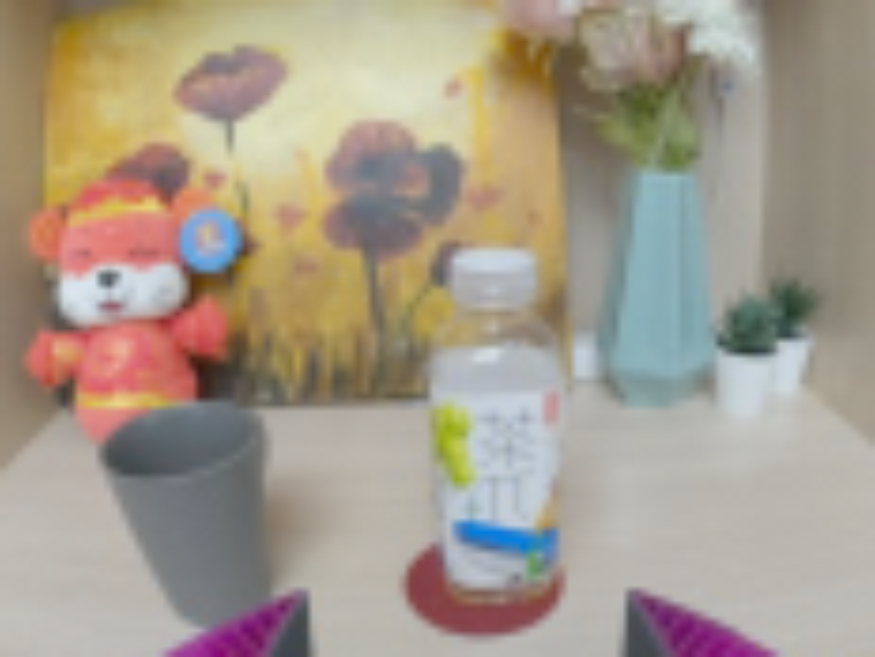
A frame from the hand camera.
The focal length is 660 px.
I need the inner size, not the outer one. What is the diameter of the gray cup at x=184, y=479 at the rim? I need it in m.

0.083

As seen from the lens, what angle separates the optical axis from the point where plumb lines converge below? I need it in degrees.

72

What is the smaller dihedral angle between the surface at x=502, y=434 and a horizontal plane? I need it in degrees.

89

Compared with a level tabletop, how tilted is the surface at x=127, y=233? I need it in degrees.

59

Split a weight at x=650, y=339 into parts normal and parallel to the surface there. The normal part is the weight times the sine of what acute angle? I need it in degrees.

7

